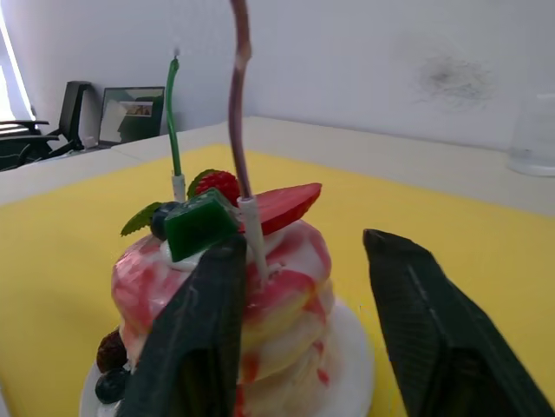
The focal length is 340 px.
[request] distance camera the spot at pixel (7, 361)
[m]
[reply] I'd say 0.188 m.
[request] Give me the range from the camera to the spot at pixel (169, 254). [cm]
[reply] I'd estimate 10.8 cm.
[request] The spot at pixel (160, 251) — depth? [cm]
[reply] It's 11.4 cm away.
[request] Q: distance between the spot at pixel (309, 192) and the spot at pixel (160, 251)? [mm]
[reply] Roughly 54 mm.
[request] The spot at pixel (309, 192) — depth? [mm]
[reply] Approximately 118 mm.
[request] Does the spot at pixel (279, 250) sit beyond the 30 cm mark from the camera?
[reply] No.
